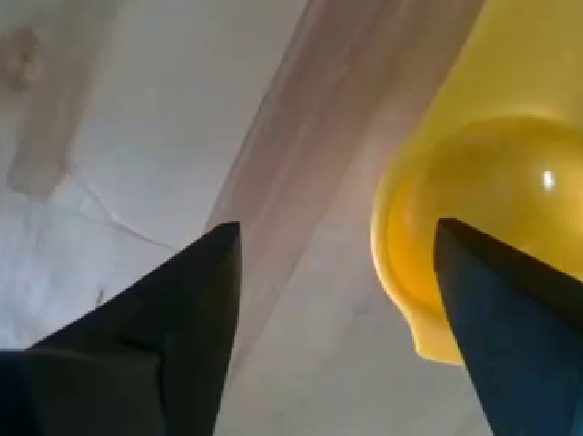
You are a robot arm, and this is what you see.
> Determine if the end effector, advanced 2 cm along its pointing direction, would still be short of the yellow measuring cup near (522, 168). (Y/N)
N
> What would it take, sideways and vertically, for the arm to point at the yellow measuring cup near (522, 168)?
4.2 cm to the right; 1.4 cm up
